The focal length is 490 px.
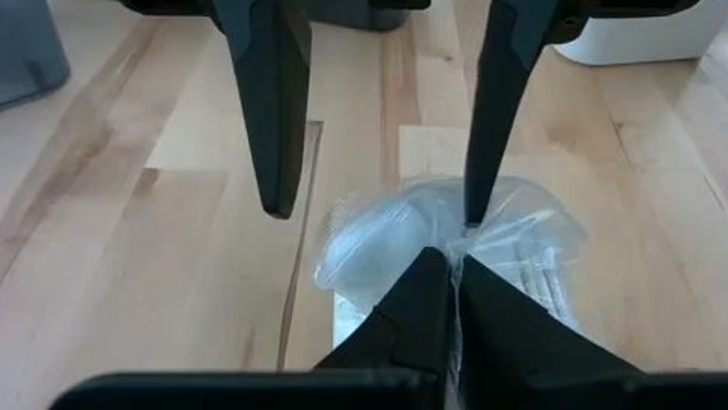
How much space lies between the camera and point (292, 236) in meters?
0.230

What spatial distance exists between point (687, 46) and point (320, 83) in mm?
258

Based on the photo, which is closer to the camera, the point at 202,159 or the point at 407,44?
the point at 202,159

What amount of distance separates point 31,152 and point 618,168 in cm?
31.4

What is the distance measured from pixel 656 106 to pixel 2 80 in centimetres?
38.8

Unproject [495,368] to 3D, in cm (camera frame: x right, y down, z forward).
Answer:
(1.9, 2.3, 6.9)

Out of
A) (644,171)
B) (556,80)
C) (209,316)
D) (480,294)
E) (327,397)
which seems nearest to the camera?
(327,397)

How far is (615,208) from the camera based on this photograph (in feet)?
0.798

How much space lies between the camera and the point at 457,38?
1.143 feet

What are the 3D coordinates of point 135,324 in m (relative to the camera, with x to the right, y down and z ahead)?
(-0.089, 0.047, 0.201)

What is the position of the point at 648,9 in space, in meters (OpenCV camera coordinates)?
(0.089, -0.061, 0.144)

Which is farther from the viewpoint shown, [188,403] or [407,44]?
[407,44]

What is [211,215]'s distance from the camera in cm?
23.8

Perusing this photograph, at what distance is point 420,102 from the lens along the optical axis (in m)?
0.298

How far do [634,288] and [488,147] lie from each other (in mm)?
148

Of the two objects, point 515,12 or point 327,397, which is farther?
point 515,12

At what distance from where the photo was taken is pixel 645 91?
1.023ft

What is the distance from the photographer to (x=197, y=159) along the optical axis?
0.864ft

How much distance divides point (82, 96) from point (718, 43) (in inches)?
17.76

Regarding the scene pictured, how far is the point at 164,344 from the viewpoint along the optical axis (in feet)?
0.642

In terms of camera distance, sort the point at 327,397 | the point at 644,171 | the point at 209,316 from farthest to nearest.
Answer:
the point at 644,171
the point at 209,316
the point at 327,397

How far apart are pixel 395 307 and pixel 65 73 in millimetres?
306

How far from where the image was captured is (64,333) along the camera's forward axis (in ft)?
0.652
